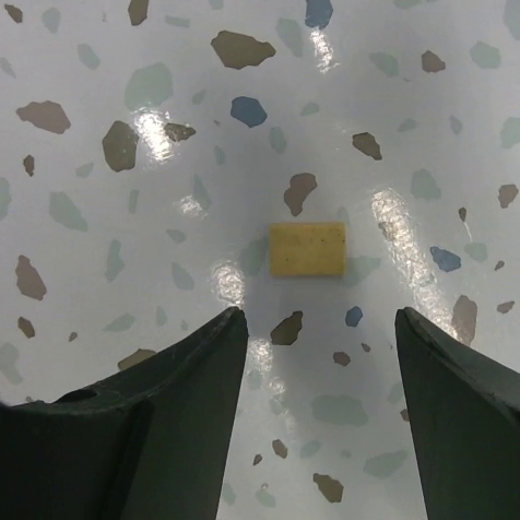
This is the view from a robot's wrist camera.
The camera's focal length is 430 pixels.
How wide does the small tan eraser block measure in mm?

~22 mm

Range to the small tan eraser block in mm?

~181 mm

how long the small tan eraser block is in mm?

~33 mm

